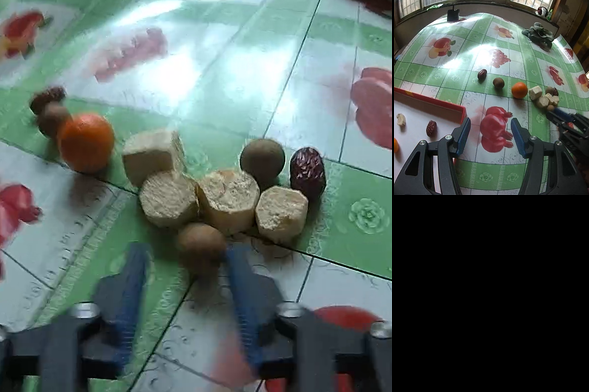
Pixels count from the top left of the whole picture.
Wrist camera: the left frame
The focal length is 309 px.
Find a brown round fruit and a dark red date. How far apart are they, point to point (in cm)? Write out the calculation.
Brown round fruit: pixel (262, 157), depth ≈ 14.9 cm
Dark red date: pixel (307, 168), depth ≈ 14.3 cm
Gap in the image plane ≈ 2.2 cm
Depth gap = 14.9 - 14.3 = 0.6 cm
Total distance = √(gap in the image plane² + depth gap²) = √(2.2² + 0.6²) = 2.3 cm
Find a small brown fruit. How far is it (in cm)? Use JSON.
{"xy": [202, 243], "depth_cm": 12.6}
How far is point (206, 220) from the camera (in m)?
0.143
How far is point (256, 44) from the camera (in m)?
0.244
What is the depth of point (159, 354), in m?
0.117
